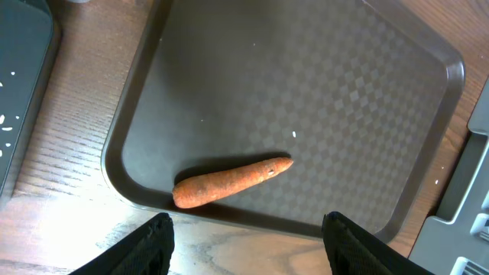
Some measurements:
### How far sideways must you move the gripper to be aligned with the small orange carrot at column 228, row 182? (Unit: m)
left 0.017

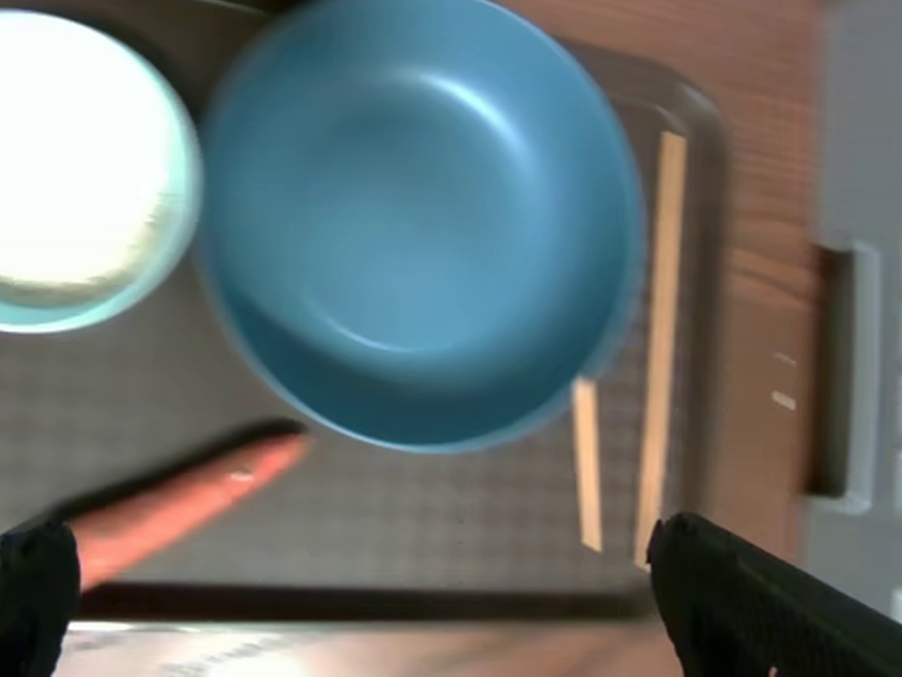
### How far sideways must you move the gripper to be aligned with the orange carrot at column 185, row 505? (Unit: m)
left 0.073

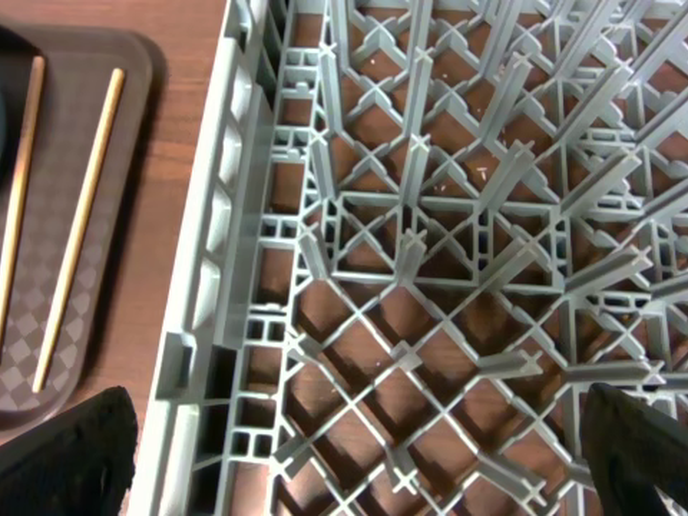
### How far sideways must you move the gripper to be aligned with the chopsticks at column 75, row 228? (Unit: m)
left 0.191

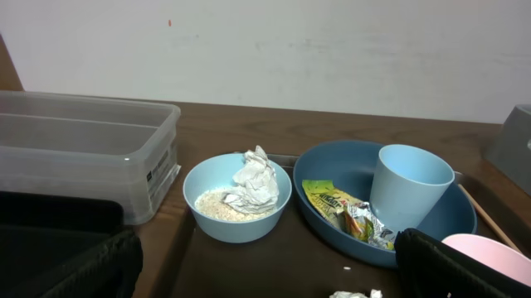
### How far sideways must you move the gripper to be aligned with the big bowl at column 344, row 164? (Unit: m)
right 0.112

